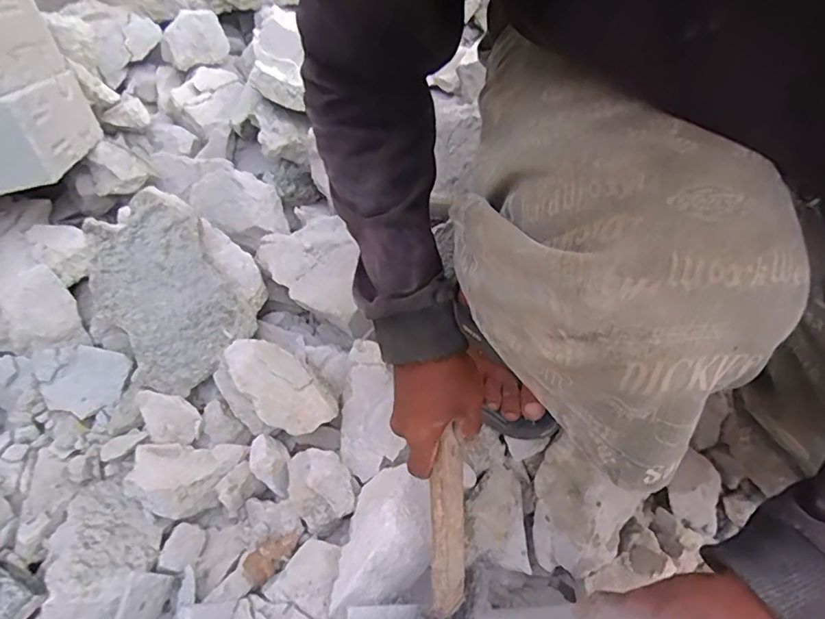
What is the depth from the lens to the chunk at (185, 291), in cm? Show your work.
Edge pixels: (131, 199), (216, 366)
Physical size across the line of sight ≈ 22.5 cm
Size in the image = √((216 − 131)² + (366 − 199)²) = 187 px
Focal length ≈ 540 px
Depth = focal length × physical size / size in the image = 540 × 22.5 / 187 = 65.0 cm
